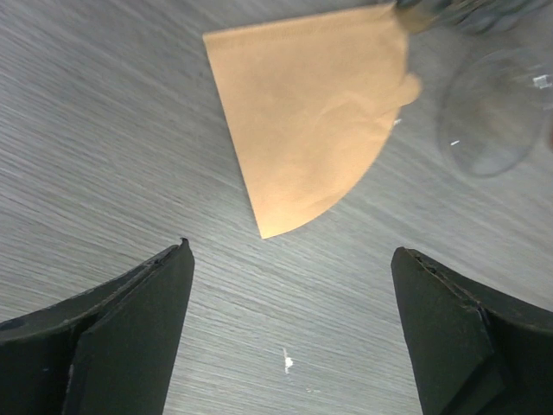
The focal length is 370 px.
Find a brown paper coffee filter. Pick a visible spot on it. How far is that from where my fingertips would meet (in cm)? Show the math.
Where the fingertips would meet: pixel (294, 254), depth ≈ 14.9 cm
Brown paper coffee filter: pixel (316, 86), depth ≈ 21.2 cm
Ahead = object depth - fingertip depth = 21.2 - 14.9 = 6.3 cm
Right of the fingertips ≈ 1.1 cm
Down from the fingertips ≈ -8.8 cm
Straight-line distance = sqrt(ahead^2 + right^2 + down^2) = sqrt(6.3^2 + 1.1^2 + (-8.8)^2) = 10.9 cm
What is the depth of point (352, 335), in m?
0.284
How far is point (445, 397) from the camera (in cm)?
10.0
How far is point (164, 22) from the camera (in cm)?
18.9
